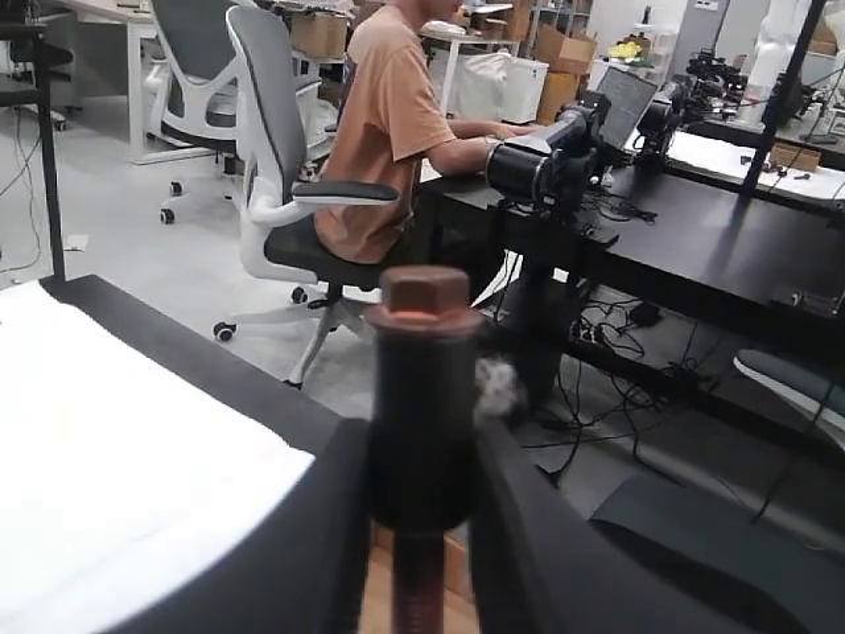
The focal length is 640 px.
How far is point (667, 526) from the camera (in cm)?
103.7
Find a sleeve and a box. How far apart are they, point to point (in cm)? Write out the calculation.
Sleeve: pixel (415, 124), depth ≈ 149.9 cm
Box: pixel (564, 53), depth ≈ 611.4 cm
Gap in the image plane ≈ 226.4 cm
Depth gap = 611.4 − 149.9 = 461.5 cm
Distance = √(gap in the image plane² + depth gap²) = √(226.4² + 461.5²) = 514.0 cm
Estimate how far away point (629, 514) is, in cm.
105.2
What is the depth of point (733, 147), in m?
2.504
